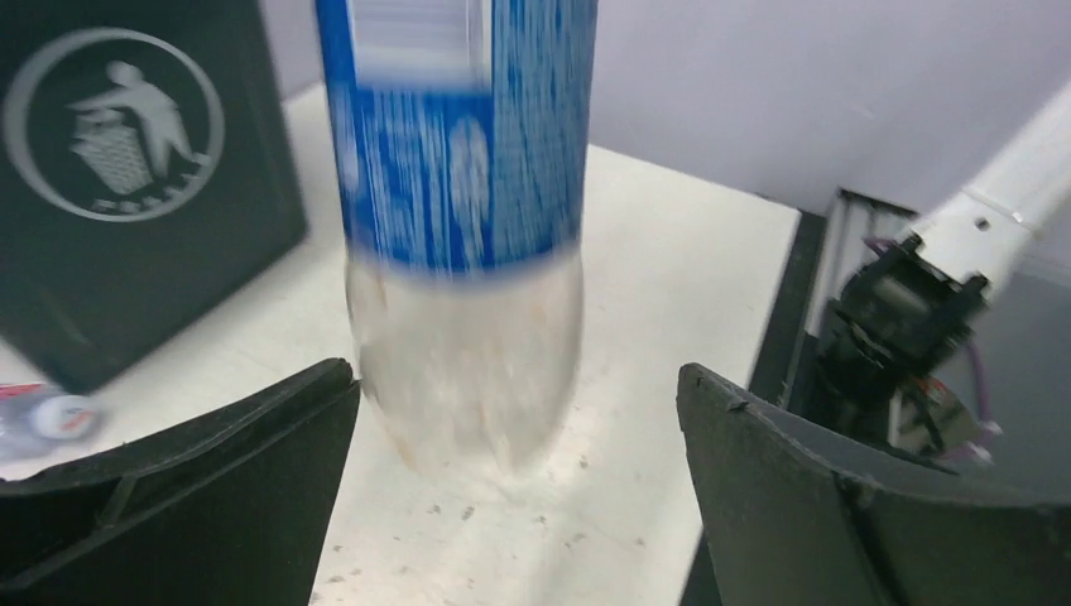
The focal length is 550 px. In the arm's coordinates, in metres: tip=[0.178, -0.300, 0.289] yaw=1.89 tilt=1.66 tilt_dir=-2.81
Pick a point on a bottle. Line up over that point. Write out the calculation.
Bottle: pixel (459, 75)
Spot straight below the gripper: (513, 371)
Error right in the image ≈ -0.012 m
Error up in the image ≈ 0.000 m
Image right, in the arm's axes = (cos(yaw), sin(yaw)) = (cos(1.89), sin(1.89)) = (-0.314, 0.949)
Image up, in the arm's axes = (-sin(yaw), cos(yaw)) = (-0.949, -0.314)
Move = error right × image right + error up × image up = -0.012 × (-0.314, 0.949) + 0.000 × (-0.949, -0.314) = (0.004, -0.011) m
New position = tip + move = (0.178, -0.300) + (0.004, -0.011) = (0.182, -0.311) m
Distance to move = √(0.004² + (-0.011)²) = 0.012 m
Lined up before moving (within 0.02 m)? 0.012 < 0.02, so yes
